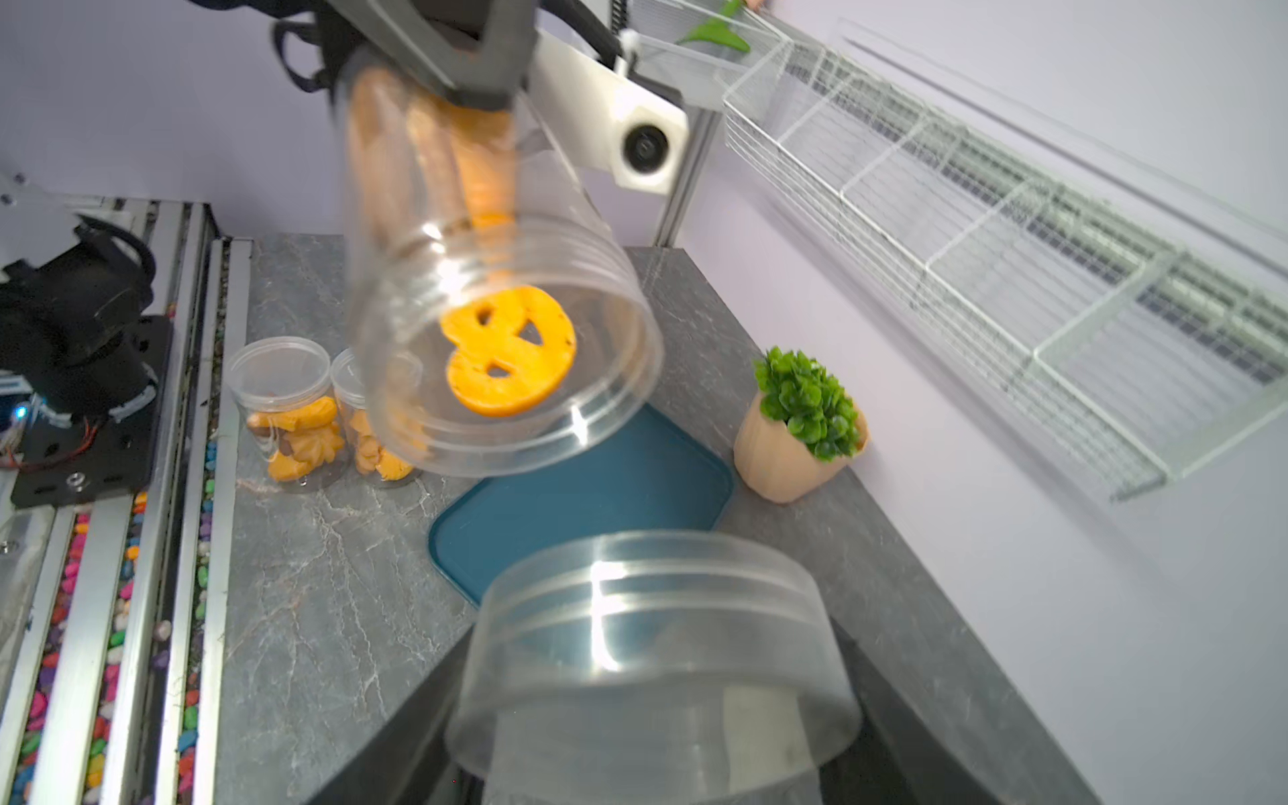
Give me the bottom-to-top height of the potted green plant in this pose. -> 16.7 cm.
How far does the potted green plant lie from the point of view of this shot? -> 47.1 cm.
